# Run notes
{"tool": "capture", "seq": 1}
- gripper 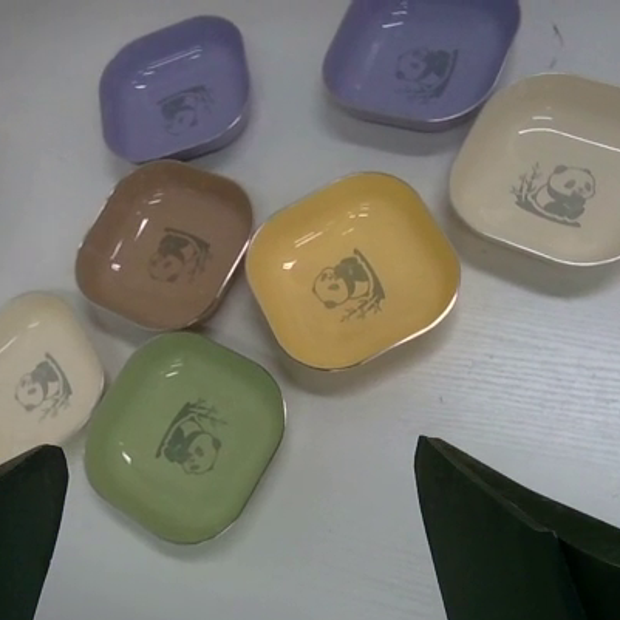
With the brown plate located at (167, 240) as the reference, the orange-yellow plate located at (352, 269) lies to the right in the picture.
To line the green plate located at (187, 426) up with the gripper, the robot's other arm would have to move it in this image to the right.
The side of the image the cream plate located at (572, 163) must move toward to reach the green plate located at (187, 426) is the left.
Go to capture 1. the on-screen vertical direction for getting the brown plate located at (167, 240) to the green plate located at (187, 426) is down
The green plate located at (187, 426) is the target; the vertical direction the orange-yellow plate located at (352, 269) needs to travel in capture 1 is down.
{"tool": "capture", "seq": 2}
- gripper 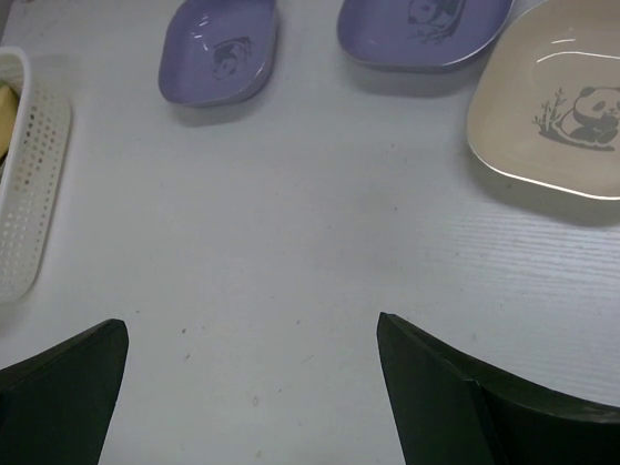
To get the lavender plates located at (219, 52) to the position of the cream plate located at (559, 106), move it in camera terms 28 cm to the right, 12 cm down and 17 cm back.
